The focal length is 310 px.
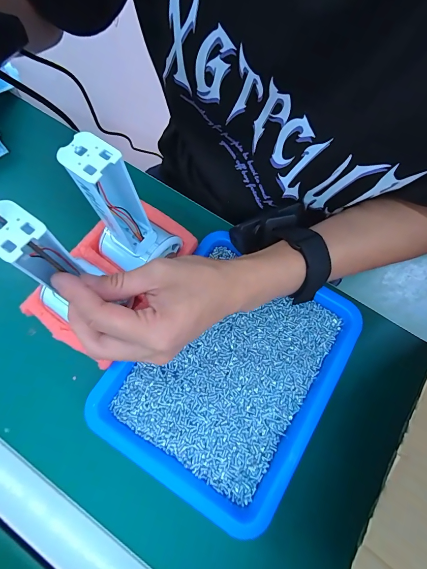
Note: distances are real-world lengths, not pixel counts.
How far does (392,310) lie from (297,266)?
3.416ft

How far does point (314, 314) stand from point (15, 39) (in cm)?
30.8

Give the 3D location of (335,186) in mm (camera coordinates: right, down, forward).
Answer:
(104, -83, 261)

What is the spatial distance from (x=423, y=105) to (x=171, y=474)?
0.313 metres

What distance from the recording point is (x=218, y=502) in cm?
25.1

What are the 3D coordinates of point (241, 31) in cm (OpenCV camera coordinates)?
(2.0, -18.2, 22.1)

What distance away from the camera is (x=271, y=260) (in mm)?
233

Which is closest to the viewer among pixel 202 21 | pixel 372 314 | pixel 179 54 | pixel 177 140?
pixel 202 21

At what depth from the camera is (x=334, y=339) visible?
291 millimetres

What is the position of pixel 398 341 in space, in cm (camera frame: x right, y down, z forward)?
(19.2, 5.9, 31.9)

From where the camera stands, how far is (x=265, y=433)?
0.880ft

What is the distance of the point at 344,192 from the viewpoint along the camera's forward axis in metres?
0.263

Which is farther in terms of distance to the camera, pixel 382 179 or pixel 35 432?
pixel 35 432

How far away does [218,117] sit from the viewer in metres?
0.302

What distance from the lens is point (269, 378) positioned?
281mm

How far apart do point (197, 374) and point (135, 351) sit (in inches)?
4.11

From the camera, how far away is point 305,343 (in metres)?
0.291

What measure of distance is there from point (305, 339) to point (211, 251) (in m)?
0.126

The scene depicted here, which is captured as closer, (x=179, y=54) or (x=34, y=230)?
(x=34, y=230)

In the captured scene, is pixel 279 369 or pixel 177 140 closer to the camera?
pixel 279 369

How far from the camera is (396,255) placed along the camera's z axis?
0.889ft

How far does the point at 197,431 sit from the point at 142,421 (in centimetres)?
4.9

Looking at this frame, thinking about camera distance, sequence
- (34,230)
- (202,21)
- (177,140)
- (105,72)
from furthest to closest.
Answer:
(105,72) > (177,140) > (202,21) > (34,230)
